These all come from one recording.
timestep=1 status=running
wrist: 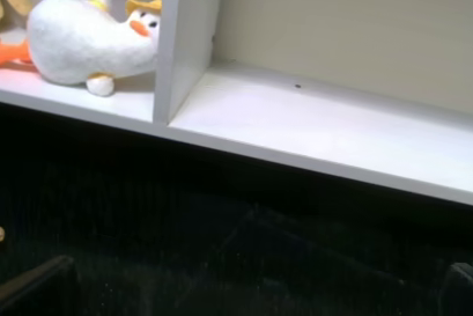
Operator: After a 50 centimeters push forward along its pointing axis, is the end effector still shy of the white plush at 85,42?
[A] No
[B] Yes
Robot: A
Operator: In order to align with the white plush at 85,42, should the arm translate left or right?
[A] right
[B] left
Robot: B
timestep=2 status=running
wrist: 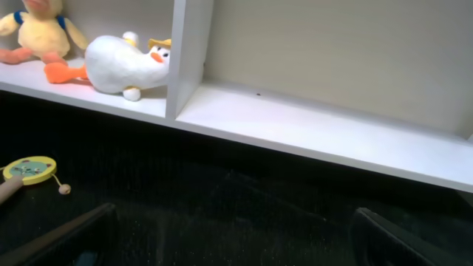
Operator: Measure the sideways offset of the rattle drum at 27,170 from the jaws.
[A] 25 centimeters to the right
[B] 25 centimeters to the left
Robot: B
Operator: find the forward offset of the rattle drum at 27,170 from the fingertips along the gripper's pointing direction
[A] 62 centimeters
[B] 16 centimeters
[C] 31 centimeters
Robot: B
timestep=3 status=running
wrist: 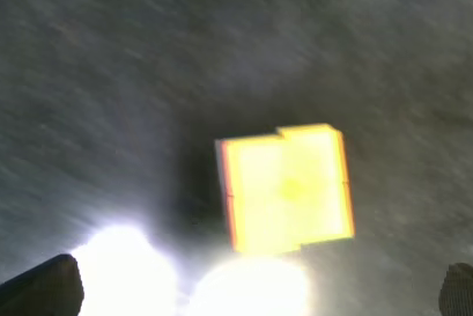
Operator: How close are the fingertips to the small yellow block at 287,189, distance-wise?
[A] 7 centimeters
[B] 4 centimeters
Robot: A
